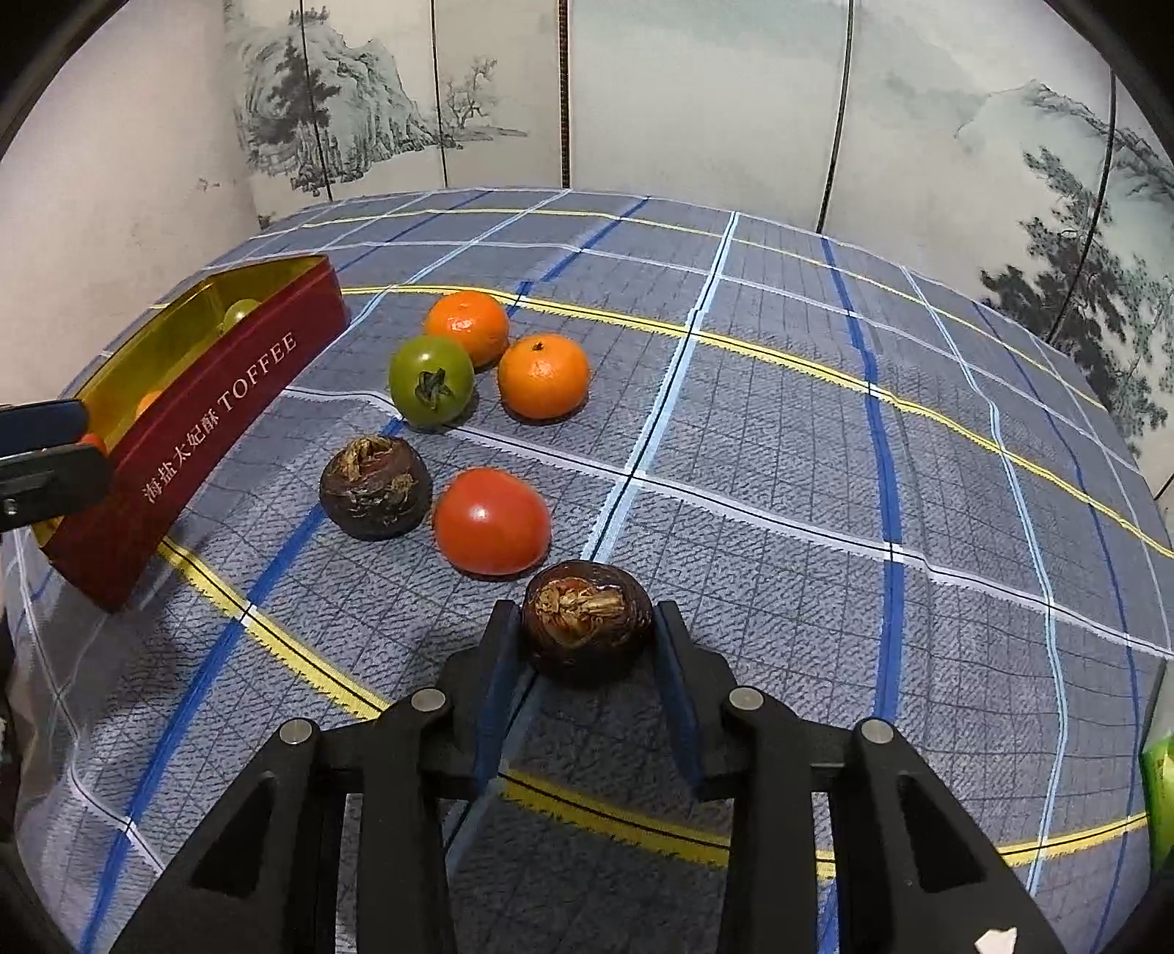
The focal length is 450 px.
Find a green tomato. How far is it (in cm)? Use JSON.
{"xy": [430, 379], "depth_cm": 16.0}
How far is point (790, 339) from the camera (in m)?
0.23
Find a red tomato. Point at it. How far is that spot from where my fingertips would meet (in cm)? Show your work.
Where the fingertips would meet: at (586, 622), depth ≈ 12.9 cm
Red tomato: at (491, 521), depth ≈ 12.2 cm
Ahead = object depth − fingertip depth = 12.2 − 12.9 = -0.7 cm
Right of the fingertips ≈ -2.6 cm
Down from the fingertips ≈ -3.0 cm
Total distance = √(ahead² + right² + down²) = √((-0.7)² + (-2.6)² + (-3.0)²) = 4.0 cm
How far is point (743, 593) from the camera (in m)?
0.13
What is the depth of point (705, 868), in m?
0.08
